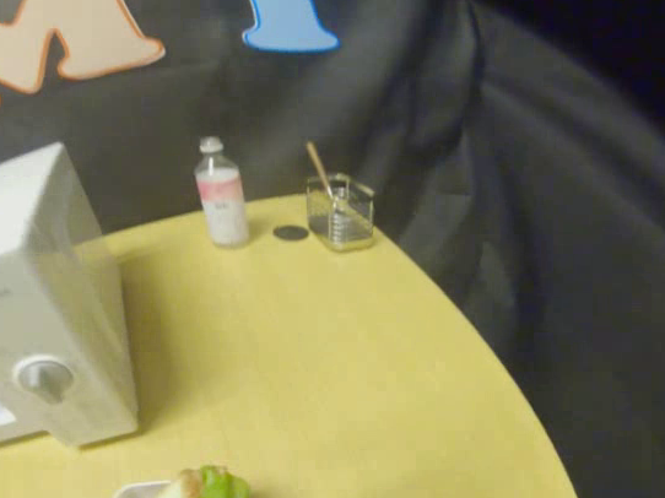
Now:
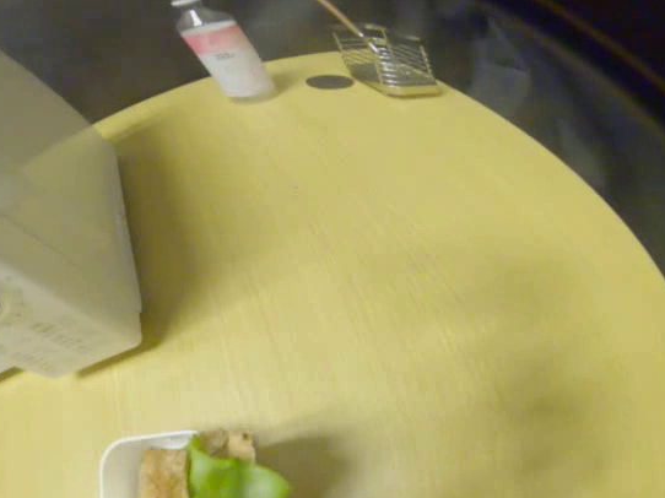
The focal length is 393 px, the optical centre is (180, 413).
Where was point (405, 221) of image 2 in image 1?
[324, 358]
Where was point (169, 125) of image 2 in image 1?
[160, 259]
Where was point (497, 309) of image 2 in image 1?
[381, 416]
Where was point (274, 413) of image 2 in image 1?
hidden
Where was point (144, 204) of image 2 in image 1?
[139, 325]
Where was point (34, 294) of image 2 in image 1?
[92, 380]
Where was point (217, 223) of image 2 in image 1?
[194, 350]
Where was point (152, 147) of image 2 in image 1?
[145, 277]
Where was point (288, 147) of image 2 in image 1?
[251, 295]
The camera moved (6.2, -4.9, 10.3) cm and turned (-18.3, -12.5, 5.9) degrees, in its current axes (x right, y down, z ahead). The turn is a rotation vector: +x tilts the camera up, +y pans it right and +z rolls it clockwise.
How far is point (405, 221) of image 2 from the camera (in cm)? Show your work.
In image 1: (324, 358)
Lens distortion: too large to triangulate
Depth ≈ 21.5 cm
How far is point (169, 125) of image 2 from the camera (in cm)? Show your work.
In image 1: (160, 259)
Lens distortion: too large to triangulate
Depth ≈ 33.9 cm
